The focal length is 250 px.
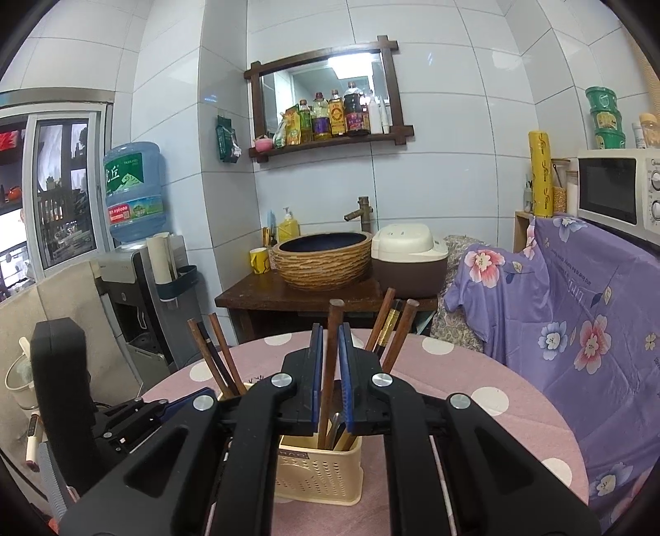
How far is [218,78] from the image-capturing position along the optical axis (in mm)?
810

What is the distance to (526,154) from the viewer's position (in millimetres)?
846

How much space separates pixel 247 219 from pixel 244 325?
497mm

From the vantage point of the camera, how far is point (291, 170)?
114.0 centimetres

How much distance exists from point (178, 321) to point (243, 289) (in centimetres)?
31.2

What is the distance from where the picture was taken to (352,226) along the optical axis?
116.0cm

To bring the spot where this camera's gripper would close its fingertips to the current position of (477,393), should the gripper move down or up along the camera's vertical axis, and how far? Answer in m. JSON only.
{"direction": "down", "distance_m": 0.175}

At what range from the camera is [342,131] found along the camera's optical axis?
95.6 centimetres

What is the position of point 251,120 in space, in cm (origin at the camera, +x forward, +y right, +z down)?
(109.2, -39.7, -74.1)

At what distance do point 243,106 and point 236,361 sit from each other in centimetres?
116.3

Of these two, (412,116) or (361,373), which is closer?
(361,373)

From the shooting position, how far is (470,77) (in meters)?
0.796

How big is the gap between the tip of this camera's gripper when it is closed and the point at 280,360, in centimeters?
41.9

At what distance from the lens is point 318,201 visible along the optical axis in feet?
3.801

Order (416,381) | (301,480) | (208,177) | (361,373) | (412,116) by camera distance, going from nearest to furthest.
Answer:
(361,373) < (301,480) < (416,381) < (208,177) < (412,116)

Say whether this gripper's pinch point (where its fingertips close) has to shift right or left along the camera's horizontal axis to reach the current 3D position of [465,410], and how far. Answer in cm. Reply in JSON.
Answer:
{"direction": "right", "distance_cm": 4.0}

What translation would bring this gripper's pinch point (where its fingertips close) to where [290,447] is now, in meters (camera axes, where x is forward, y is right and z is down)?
(0.028, -0.032, 0.103)

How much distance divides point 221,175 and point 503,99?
1.337 metres

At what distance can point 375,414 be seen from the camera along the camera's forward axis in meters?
0.067

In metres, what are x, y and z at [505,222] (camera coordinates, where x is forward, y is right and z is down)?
(0.980, 0.827, -0.207)

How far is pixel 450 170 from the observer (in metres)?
0.980

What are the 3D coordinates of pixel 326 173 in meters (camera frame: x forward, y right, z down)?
(1.111, -0.016, -0.427)

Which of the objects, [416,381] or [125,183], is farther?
[125,183]

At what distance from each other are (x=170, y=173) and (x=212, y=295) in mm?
547

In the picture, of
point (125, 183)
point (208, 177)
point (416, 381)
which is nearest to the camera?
point (416, 381)

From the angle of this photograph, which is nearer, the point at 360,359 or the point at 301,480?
the point at 360,359

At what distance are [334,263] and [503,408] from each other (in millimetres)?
617
